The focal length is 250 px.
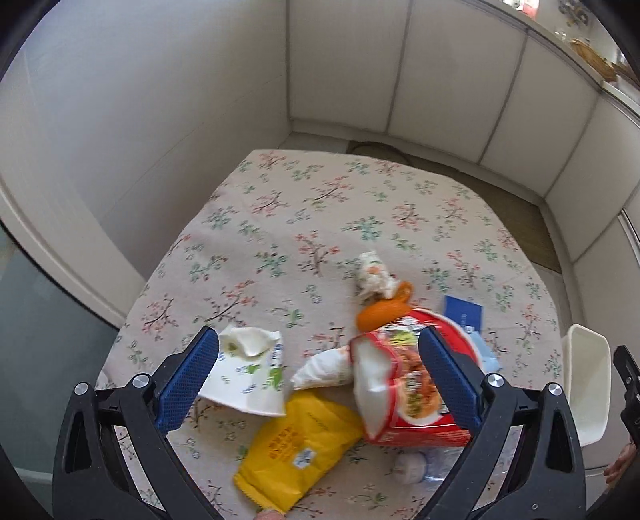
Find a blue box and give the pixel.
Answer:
(462, 312)

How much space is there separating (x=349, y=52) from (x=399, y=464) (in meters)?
0.989

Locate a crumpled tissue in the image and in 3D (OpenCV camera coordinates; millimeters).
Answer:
(374,274), at (57, 13, 253)

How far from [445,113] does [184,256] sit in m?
0.909

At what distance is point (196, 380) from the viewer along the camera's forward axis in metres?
0.077

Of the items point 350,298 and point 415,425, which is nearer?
point 415,425

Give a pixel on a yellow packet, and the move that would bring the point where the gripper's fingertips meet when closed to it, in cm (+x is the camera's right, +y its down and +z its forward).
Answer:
(296, 444), offset (-2.0, 12.4, 4.1)

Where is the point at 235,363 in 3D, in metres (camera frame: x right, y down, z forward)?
(-0.076, 0.092, 0.200)

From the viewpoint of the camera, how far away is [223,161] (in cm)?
58.3

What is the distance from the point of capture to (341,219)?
0.324m

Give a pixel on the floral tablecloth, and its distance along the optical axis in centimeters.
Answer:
(320,224), 31.7 centimeters

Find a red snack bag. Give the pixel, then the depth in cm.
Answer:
[404,384], 13.6 cm

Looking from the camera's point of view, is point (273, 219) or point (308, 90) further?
point (308, 90)

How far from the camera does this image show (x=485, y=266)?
0.981 feet

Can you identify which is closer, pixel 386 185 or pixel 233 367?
pixel 233 367

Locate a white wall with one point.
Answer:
(120, 120)

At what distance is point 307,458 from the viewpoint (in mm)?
162

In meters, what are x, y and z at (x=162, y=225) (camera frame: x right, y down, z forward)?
(-0.323, -0.076, 0.428)

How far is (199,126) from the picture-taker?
0.438 meters

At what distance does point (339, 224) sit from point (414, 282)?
12.0 cm

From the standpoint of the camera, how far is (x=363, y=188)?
35.8 centimetres

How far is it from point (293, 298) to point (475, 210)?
13.51 inches

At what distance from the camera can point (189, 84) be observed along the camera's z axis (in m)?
0.348
